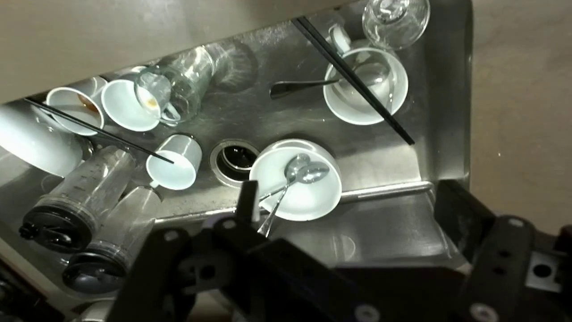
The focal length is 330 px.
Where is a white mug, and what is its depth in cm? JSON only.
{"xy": [185, 150], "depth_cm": 56.6}
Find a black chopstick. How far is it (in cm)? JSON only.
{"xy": [116, 138], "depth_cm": 53.3}
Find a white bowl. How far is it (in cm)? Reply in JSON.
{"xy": [319, 204], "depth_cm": 59.1}
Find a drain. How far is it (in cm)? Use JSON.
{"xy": [241, 157], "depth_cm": 64.2}
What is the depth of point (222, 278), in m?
0.116
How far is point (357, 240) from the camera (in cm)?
57.1
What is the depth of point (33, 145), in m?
0.483
